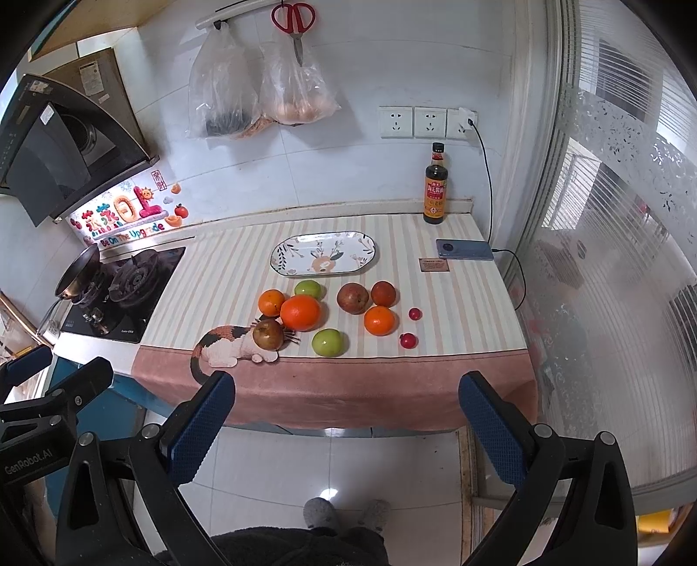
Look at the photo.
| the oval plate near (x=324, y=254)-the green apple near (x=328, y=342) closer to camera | the green apple |
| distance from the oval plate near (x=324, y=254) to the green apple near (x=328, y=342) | 0.286 metres |
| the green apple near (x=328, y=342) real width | 0.061 metres |
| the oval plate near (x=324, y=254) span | 0.286 metres |
